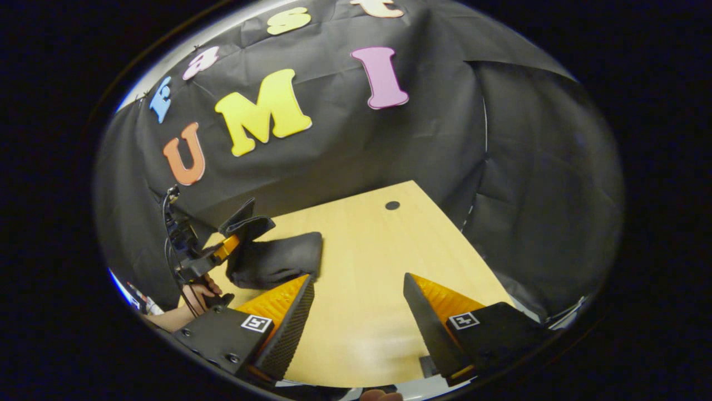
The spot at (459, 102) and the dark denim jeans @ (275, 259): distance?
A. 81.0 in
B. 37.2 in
B.

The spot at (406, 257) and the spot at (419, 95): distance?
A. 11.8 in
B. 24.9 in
B.

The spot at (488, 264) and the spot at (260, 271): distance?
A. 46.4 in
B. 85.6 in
A.

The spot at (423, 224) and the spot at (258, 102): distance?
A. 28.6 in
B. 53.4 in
A.

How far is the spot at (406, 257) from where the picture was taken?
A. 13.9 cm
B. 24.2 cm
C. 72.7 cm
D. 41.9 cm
D.

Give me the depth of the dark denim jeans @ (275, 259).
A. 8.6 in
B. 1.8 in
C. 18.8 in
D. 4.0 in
C.

